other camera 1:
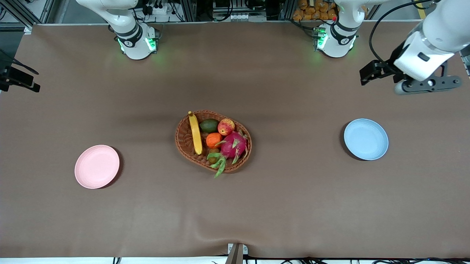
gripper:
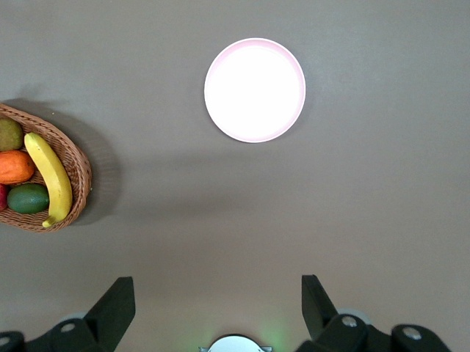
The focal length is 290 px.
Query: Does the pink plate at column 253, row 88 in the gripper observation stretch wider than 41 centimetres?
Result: no
